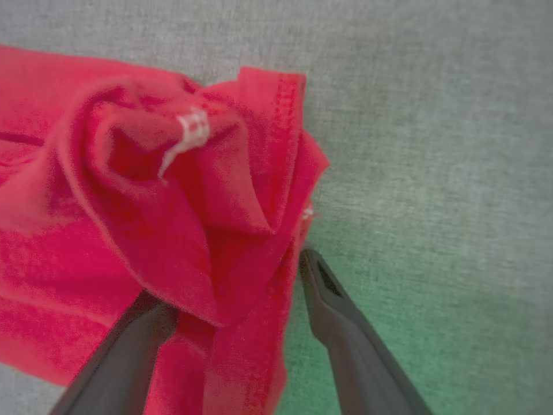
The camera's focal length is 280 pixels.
The depth at the spot at (x=462, y=228) is 9.8cm.
The distance from the camera to the spot at (x=408, y=80) is 10.1cm.
The spot at (x=345, y=204) has a depth from the camera of 9.9cm.
In this image, the depth of the spot at (x=412, y=108) is roughly 10.0cm.
Seen from the camera, the spot at (x=376, y=157) lies at a depth of 10.0cm.
The distance from the spot at (x=408, y=80) to the spot at (x=417, y=281) is 6.7cm.
The depth of the spot at (x=287, y=105) is 8.7cm.
